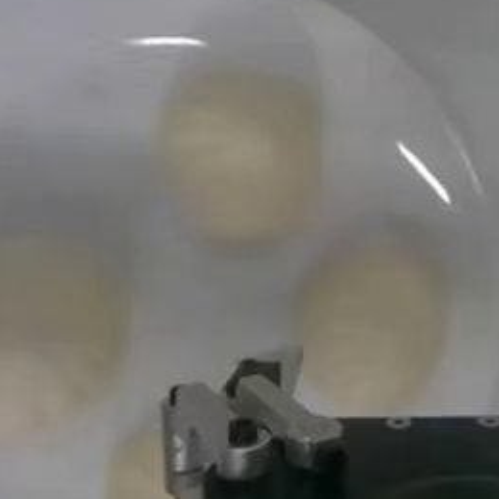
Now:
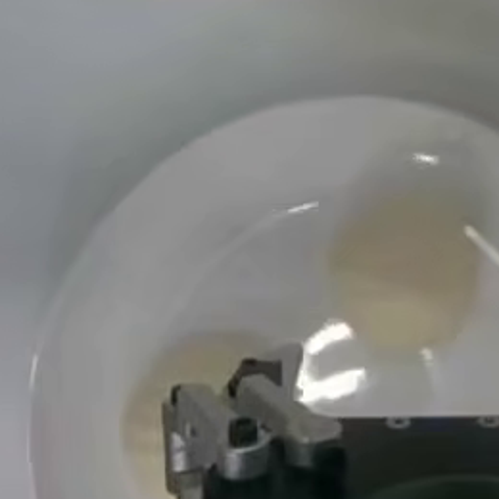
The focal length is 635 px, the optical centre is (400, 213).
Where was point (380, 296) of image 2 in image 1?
[223, 183]
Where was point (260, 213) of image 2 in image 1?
[66, 95]
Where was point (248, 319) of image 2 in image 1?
[66, 219]
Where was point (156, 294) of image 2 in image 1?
out of view
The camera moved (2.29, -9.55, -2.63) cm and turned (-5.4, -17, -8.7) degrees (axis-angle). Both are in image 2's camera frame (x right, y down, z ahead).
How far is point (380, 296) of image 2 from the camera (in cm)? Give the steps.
In image 1: (223, 183)
Lens distortion: small
Corrected for the turn = (223, 183) rotated by (5.4, 17, 8.7) degrees = (425, 113)
Parallax in y = 113 - 296 = -183 px
Pixels from centre = 113 - 213 = -100 px
Depth = (focal length × move down - pixels from centre × move ahead) / parallax = (635 × (-9.55) - (-100) × (-2.63)) / (-183) = (-6064.25 - 263) / (-183) = -6327.25 / (-183) = 34.6 cm
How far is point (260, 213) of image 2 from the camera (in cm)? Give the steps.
In image 1: (66, 95)
Lens distortion: small
Corrected for the turn = (66, 95) rotated by (5.4, 17, 8.7) degrees = (298, 14)
Parallax in y = 14 - 213 = -199 px
Pixels from centre = 14 - 213 = -199 px
Depth = (focal length × move down - pixels from centre × move ahead) / parallax = (635 × (-9.55) - (-199) × (-2.63)) / (-199) = (-6064.25 - 523.37) / (-199) = -6587.62 / (-199) = 33.1 cm
